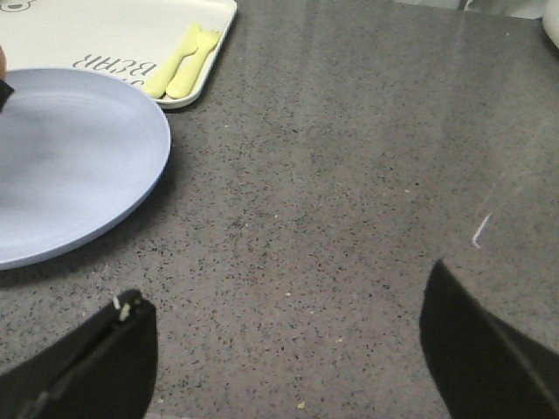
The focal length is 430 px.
Tell me if the plate at <86, 137> is further right than the fingers. -> No.
What is the depth gap between the gripper fingertips and the plate at <86, 137>, along the approach direction only? Report lengths in centimeters. Just the number. -> 28.1
